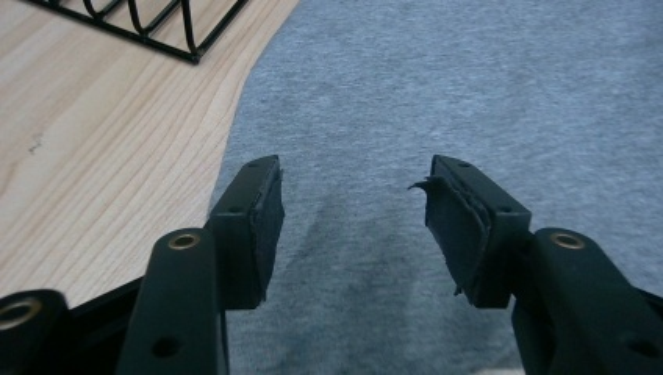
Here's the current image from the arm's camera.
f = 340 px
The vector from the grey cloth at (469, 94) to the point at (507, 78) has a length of 1.9 centimeters.
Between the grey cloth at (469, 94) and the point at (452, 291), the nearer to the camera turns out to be the point at (452, 291).
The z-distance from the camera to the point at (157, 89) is 15.8 centimeters.
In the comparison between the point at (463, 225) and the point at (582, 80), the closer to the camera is the point at (463, 225).
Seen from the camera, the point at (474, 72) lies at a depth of 15.3 centimeters.
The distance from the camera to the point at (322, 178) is 13.6 centimeters.
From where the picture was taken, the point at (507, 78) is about 15.0 centimeters away.
